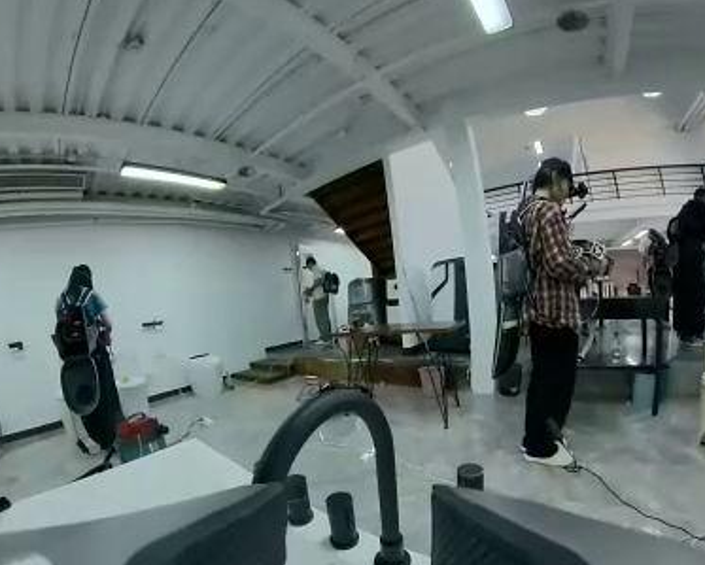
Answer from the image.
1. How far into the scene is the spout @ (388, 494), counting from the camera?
~0.30 m
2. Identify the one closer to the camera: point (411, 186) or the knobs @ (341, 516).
the knobs @ (341, 516)
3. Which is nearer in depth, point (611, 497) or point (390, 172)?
point (611, 497)
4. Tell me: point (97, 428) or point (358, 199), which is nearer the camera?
point (97, 428)
